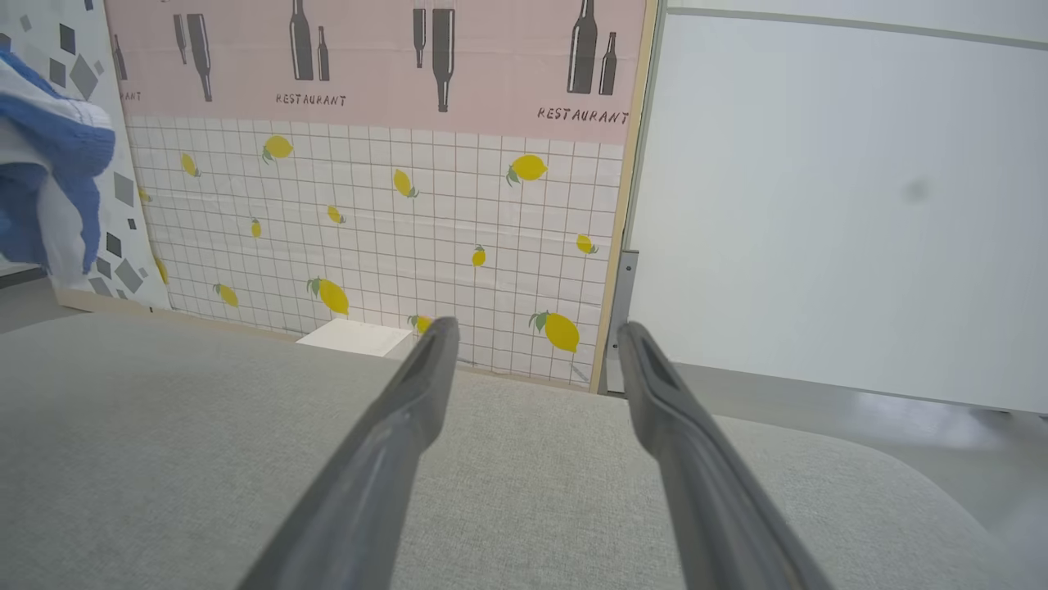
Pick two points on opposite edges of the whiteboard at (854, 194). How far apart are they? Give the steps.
Physical size: about 76.7 cm
Edge pixels: (831, 383), (874, 31)
Size in the image = sqrt((874 - 831)^2 + (383 - 31)^2) = 355 px
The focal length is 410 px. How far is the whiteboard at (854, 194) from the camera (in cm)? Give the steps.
Depth = focal length * physical size / size in the image = 410 * 76.7 / 355 = 88.6 cm
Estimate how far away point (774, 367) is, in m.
1.007
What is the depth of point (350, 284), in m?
1.000
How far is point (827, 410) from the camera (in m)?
1.023
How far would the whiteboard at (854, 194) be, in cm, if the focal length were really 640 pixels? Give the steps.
Depth = focal length * physical size / size in the image = 640 * 76.7 / 355 = 138.3 cm
